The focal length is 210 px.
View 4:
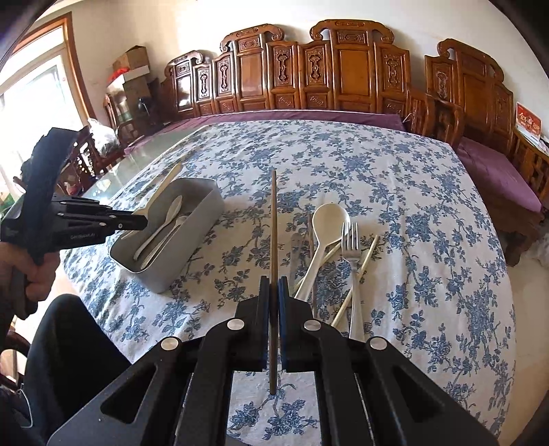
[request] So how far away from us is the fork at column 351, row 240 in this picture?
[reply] about 279 millimeters
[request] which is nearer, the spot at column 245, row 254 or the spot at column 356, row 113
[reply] the spot at column 245, row 254
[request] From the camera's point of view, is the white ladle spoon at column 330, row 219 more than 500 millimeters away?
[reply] no
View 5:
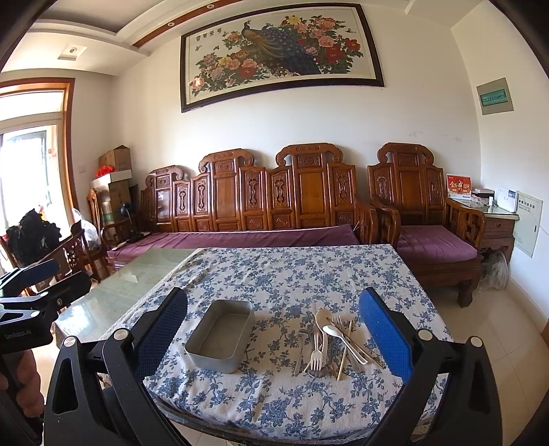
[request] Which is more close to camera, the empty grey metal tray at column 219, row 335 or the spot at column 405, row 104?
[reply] the empty grey metal tray at column 219, row 335
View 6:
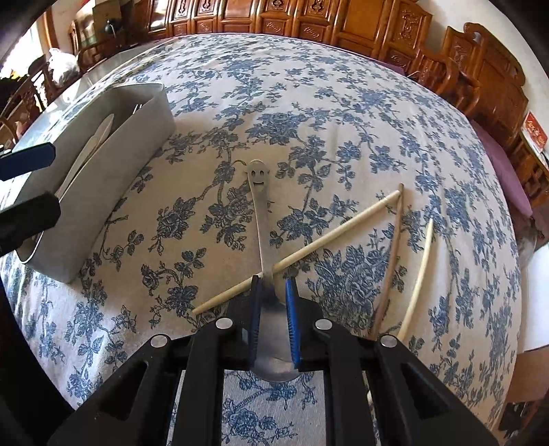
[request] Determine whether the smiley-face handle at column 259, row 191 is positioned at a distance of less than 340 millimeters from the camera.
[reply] yes
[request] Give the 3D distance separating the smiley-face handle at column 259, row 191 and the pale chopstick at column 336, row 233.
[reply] about 67 millimeters
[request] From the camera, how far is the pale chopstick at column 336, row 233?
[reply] about 152 millimeters
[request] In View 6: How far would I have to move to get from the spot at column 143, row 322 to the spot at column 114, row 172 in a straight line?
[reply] about 121 millimeters
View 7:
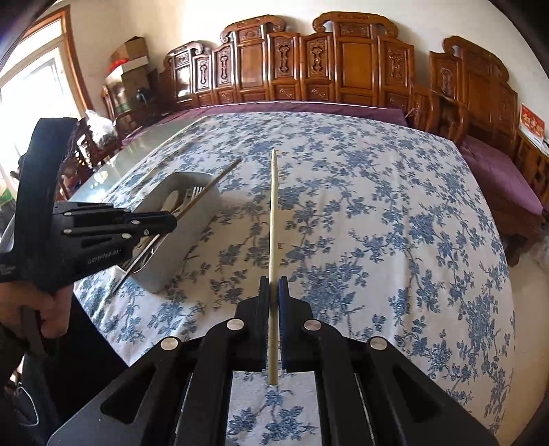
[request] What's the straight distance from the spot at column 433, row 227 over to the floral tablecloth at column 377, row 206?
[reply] about 105 millimeters
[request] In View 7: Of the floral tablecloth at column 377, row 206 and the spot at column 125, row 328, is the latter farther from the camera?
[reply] no
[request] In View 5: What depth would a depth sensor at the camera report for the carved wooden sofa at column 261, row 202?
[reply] about 1671 millimeters
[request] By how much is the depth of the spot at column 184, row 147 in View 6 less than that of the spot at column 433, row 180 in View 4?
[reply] 173 millimeters
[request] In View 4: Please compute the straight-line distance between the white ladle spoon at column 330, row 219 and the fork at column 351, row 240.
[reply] about 42 millimeters
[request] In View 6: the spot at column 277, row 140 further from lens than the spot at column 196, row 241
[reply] yes
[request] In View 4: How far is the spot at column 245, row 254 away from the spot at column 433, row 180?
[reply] about 420 millimeters
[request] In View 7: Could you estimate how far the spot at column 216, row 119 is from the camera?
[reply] about 732 millimeters
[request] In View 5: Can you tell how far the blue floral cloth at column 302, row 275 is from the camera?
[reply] about 755 millimeters
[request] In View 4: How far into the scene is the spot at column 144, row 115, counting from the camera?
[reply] about 1500 millimeters
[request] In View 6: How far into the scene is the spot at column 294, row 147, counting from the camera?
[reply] about 189 millimeters
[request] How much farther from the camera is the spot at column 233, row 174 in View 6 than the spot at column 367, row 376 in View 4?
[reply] 111 millimeters
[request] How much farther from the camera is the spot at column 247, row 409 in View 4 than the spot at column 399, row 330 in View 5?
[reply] 87 millimeters
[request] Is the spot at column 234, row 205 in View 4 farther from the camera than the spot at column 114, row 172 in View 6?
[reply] yes
